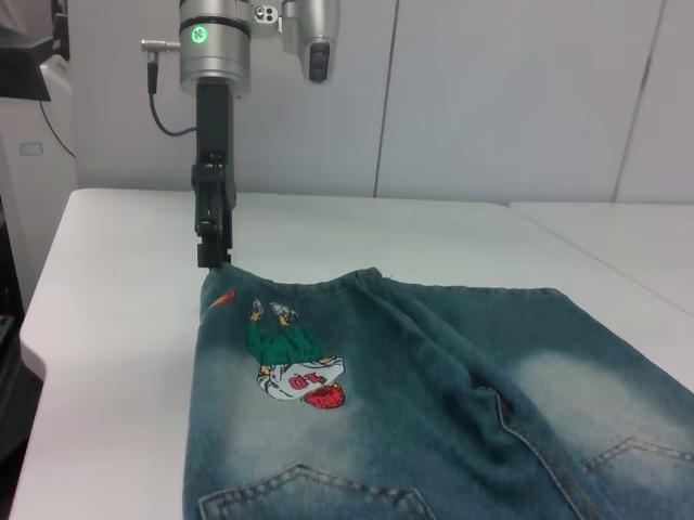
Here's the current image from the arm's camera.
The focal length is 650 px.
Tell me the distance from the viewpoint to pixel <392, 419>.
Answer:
16.6 inches
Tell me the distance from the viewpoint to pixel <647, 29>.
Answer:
36.4 inches
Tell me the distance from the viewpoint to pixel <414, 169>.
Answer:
37.1 inches
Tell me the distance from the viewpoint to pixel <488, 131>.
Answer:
37.0 inches
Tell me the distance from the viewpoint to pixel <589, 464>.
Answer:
16.0 inches
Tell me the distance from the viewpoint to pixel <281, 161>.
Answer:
35.3 inches
